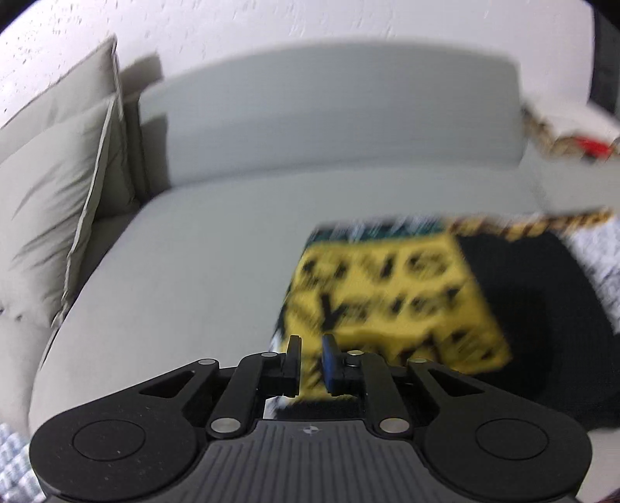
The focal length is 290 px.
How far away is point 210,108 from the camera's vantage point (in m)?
0.481

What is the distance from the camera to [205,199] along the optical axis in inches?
19.32

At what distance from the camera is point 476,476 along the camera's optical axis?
0.132 feet

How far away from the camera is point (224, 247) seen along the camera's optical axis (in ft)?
1.258

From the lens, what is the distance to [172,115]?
1.601 ft

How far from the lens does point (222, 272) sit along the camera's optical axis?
35.1 centimetres

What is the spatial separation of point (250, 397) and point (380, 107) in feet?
1.740

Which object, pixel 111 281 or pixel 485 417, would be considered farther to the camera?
pixel 111 281

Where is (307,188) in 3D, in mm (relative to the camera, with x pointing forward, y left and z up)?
(452, 18, 140)

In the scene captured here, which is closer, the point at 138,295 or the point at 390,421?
the point at 390,421

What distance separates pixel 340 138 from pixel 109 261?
0.472 metres

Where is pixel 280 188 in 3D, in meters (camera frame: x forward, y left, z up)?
(0.469, 0.063, 0.146)

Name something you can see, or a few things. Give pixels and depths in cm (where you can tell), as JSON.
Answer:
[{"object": "grey fabric sofa", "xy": [202, 247], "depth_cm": 39.3}, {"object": "soft square cushion", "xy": [50, 216]}]

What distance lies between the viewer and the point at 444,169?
460mm

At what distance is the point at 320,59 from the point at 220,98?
207 mm

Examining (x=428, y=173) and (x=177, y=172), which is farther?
(x=177, y=172)

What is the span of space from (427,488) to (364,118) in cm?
54.5

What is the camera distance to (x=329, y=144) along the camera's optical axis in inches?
19.77
